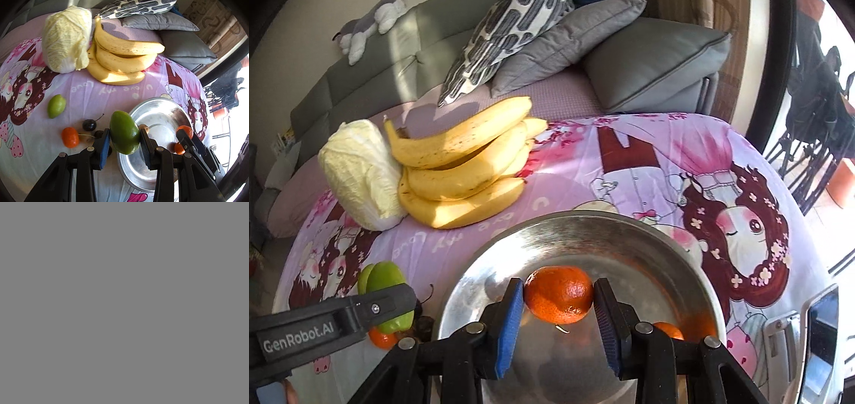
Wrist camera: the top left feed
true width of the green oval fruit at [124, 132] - 3.5 cm
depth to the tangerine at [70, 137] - 14.4 cm
